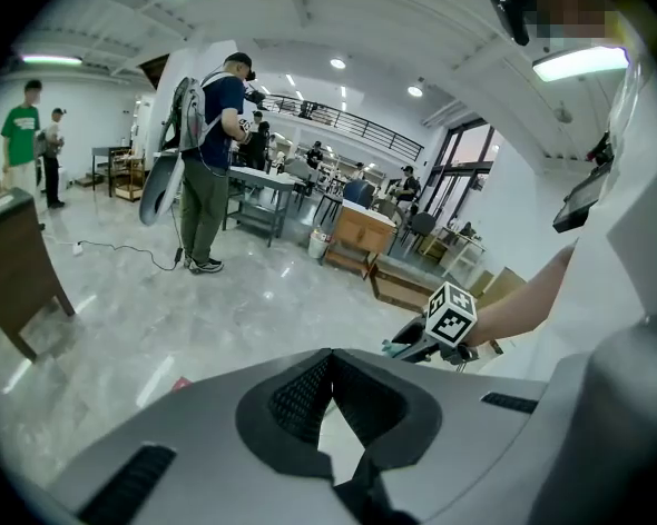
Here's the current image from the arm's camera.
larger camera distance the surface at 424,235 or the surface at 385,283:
The surface at 424,235
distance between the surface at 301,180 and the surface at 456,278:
3.16 m
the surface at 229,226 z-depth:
2.00 m
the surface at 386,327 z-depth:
1.40 m
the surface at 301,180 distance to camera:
2.55 m
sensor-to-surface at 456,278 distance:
2.59 m
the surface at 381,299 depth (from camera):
1.72 m
